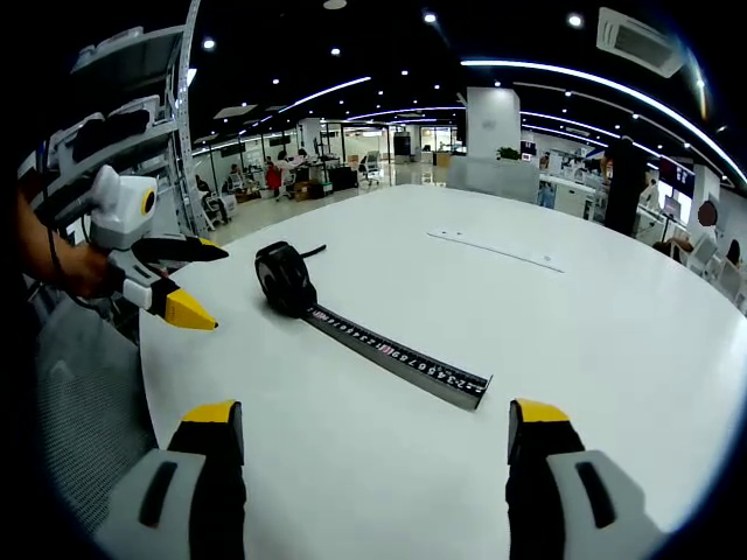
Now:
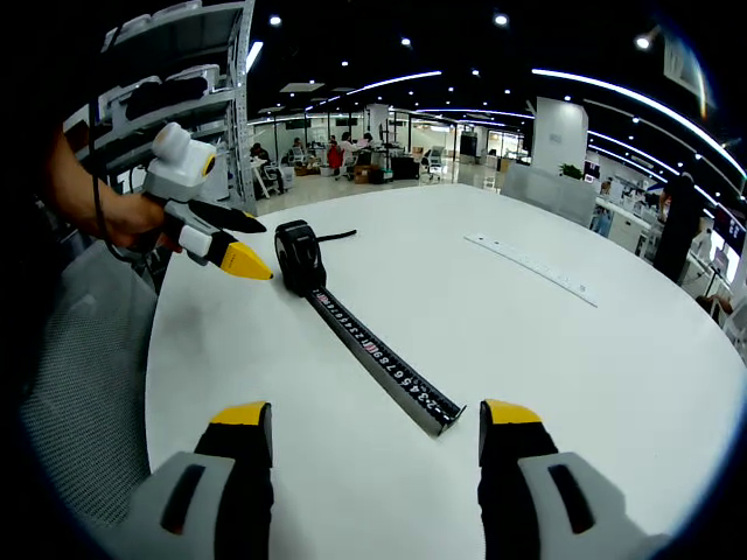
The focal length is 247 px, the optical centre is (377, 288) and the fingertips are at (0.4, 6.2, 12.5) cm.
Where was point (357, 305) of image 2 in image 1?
[354, 314]
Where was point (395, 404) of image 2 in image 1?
[425, 393]
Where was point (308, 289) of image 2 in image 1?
[302, 310]
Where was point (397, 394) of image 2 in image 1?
[424, 384]
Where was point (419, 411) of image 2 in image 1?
[451, 392]
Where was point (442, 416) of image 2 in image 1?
[474, 390]
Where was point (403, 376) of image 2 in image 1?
[426, 367]
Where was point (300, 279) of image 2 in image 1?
[291, 301]
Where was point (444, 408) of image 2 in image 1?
[474, 383]
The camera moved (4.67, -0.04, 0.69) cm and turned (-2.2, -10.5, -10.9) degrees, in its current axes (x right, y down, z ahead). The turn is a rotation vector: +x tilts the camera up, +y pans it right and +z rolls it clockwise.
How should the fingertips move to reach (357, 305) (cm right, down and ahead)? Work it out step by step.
In image 1: (354, 314)
Lens distortion: small
Without the rotation = (354, 314) rotated by (2.2, 10.5, 10.9) degrees = (396, 304)
Parallax in x = 396 - 357 = 39 px
Pixels from centre = 396 - 377 = 19 px
Depth = (focal length * move right - pixels from centre * move ahead) / parallax = (247 * 4.67 - 19 * 0.69) / 39 = (1153.49 - 13.11) / 39 = 1140.38 / 39 = 29.2 cm
Right of the camera = (x - centre x) * depth / focal length = (357 - 377) * 29.2 / 247 = -2.4 cm
Down from the camera = (y - centre y) * depth / focal length = (305 - 288) * 29.2 / 247 = 2.0 cm
Offset = (right, down, depth) - fingertips = (-2.4, 2.0, 29.2) - (0.4, 6.2, 12.5) = (-2.8, -4.2, 16.7) cm
Between the fingers? no
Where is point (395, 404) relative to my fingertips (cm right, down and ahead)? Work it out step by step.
In image 1: (425, 393)
Lens distortion: small
Without the rotation = (425, 393) rotated by (2.2, 10.5, 10.9) degrees = (452, 398)
Parallax in x = 452 - 395 = 57 px
Pixels from centre = 452 - 377 = 75 px
Depth = (focal length * move right - pixels from centre * move ahead) / parallax = (247 * 4.67 - 75 * 0.69) / 57 = (1153.49 - 51.75) / 57 = 1101.74 / 57 = 19.3 cm
Right of the camera ~ 1.5 cm
Down from the camera ~ 9.8 cm
Offset = (right, down, depth) - fingertips = (1.5, 9.8, 19.3) - (0.4, 6.2, 12.5) = (1.1, 3.6, 6.8) cm
Between the fingers? no
